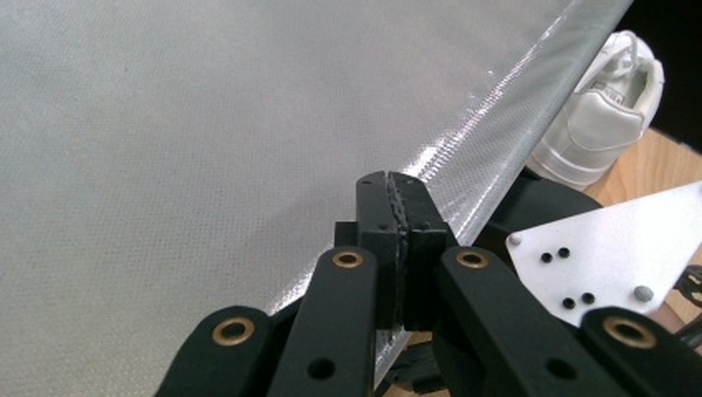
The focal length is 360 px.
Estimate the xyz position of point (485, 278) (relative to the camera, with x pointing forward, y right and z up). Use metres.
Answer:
(0.067, 0.025, -0.015)

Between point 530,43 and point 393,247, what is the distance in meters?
0.166

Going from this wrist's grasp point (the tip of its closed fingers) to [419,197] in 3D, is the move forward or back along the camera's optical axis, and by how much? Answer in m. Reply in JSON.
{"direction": "back", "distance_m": 0.019}

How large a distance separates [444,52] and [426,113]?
44 millimetres

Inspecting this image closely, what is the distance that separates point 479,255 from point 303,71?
0.123 metres

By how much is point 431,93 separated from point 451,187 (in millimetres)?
69

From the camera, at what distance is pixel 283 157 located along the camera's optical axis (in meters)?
0.139

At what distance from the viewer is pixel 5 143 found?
0.126 meters

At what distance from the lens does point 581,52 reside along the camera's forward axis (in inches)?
6.71

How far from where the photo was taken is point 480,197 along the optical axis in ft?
0.345

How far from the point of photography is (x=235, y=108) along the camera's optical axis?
0.492 feet

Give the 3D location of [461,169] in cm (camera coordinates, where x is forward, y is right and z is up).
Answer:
(12.4, 3.8, 1.0)

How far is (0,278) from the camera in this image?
0.110 meters

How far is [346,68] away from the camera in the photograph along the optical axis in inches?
6.65

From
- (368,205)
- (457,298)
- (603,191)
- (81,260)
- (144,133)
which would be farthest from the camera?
(603,191)

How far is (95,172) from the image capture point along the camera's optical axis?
12.8 centimetres

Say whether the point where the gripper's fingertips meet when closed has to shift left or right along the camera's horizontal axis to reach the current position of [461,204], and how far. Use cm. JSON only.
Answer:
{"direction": "right", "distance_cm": 2.2}

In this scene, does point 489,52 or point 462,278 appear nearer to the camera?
point 462,278

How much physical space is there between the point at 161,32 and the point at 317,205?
0.361 ft

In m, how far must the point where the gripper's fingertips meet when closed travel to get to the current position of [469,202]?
0.026

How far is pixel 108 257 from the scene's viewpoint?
0.118 m

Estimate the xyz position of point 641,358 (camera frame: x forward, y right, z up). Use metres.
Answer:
(0.052, 0.042, -0.023)

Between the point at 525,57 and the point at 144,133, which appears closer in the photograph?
the point at 144,133

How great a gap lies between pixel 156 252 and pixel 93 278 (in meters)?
0.019

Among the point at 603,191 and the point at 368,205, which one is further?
the point at 603,191

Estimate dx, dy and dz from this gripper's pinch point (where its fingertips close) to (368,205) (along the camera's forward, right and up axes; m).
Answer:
(-0.021, -0.006, 0.000)

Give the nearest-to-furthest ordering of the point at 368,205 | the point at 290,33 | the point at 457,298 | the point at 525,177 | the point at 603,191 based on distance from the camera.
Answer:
the point at 457,298 → the point at 368,205 → the point at 290,33 → the point at 525,177 → the point at 603,191
